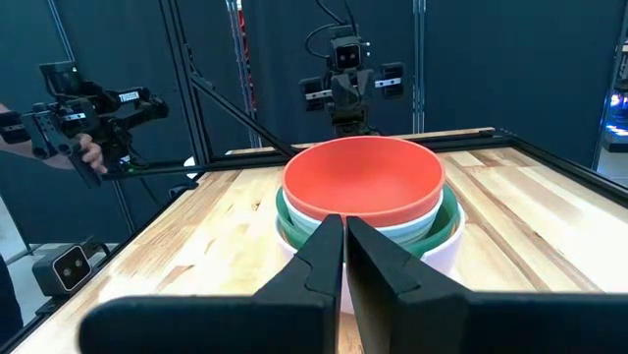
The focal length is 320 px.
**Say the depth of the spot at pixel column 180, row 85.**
27.5 inches, roughly.

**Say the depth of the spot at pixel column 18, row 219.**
67.4 inches, roughly.

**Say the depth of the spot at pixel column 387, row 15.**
48.7 inches, roughly.

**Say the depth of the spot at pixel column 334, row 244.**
3.2 inches, roughly.

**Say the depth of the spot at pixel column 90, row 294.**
15.2 inches, roughly.

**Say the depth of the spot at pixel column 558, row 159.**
23.6 inches, roughly.

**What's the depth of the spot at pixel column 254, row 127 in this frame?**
29.5 inches, roughly.

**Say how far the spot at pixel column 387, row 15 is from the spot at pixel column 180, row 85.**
Just about 35.6 inches.

